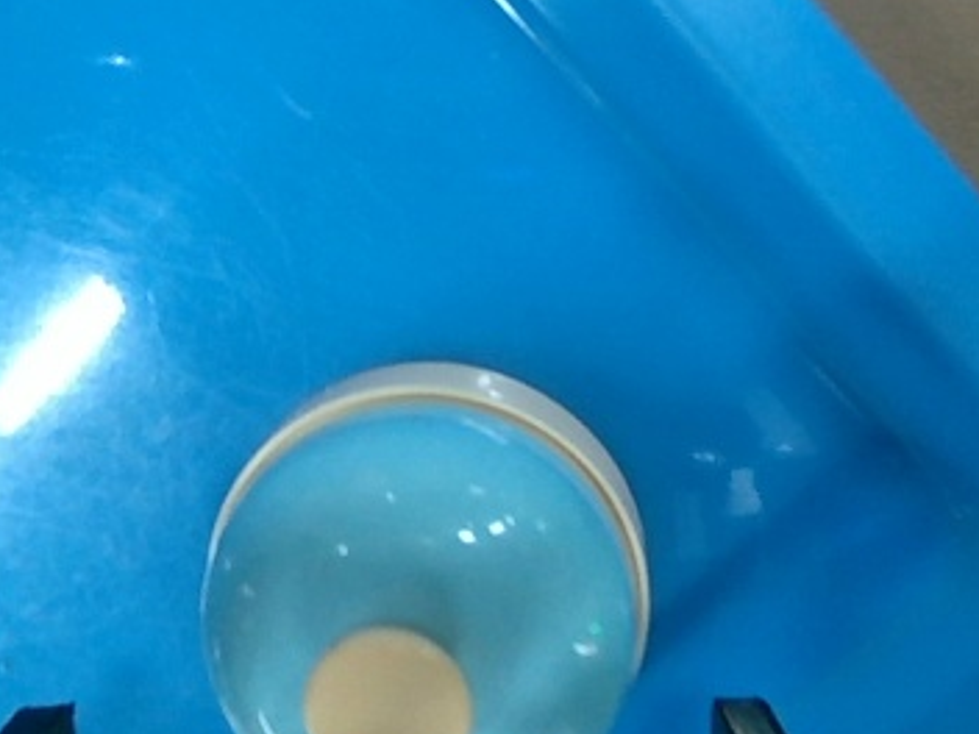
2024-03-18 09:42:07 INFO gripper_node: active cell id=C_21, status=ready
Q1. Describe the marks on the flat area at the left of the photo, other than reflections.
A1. Fine, faint scratches

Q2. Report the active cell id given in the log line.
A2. The active cell id is C_21.

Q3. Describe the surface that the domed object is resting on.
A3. It is resting on a shiny blue surface with a raised edge, like a tray or bin.

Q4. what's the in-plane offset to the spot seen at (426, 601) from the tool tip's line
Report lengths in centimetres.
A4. right 0.6 / up 3.1

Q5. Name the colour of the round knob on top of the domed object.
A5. The knob is tan.

